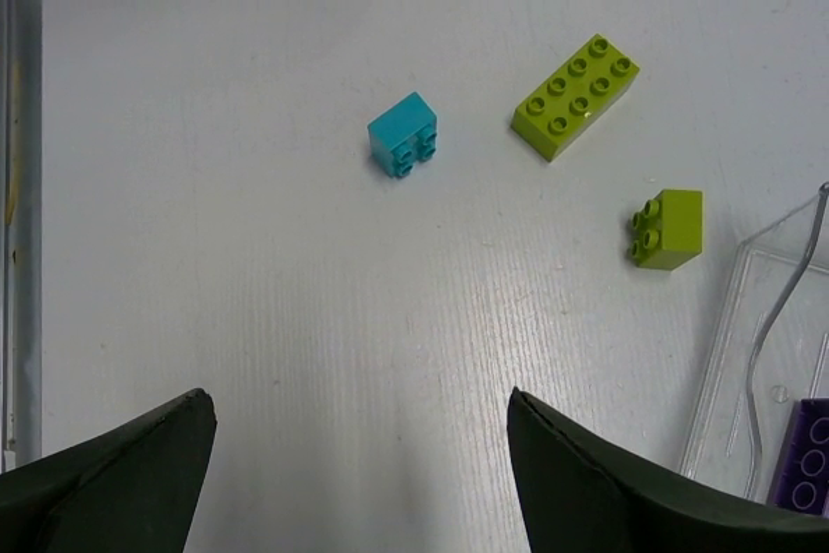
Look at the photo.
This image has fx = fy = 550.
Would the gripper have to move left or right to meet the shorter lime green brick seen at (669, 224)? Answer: Right.
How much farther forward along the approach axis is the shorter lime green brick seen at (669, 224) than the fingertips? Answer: 13.1cm.
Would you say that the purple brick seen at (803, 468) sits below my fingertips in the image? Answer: Yes.
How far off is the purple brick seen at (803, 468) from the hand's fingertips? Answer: 24.4cm.
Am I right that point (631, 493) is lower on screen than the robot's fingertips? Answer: Yes.
